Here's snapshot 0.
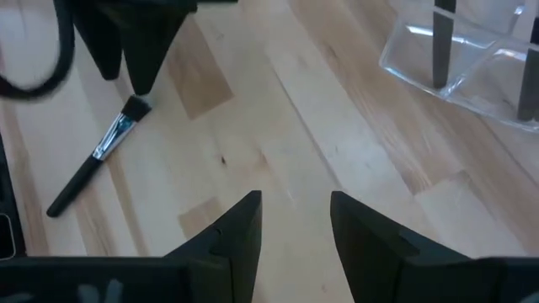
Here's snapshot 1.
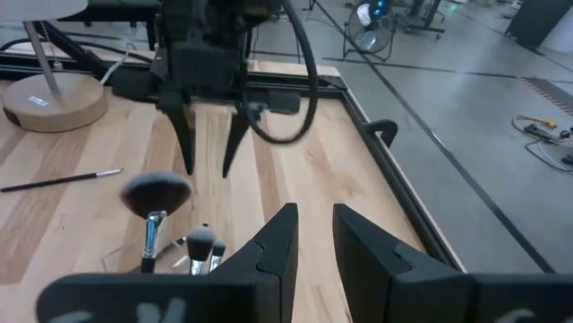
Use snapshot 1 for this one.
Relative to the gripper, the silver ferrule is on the left.
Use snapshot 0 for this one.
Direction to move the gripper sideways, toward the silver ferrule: left.
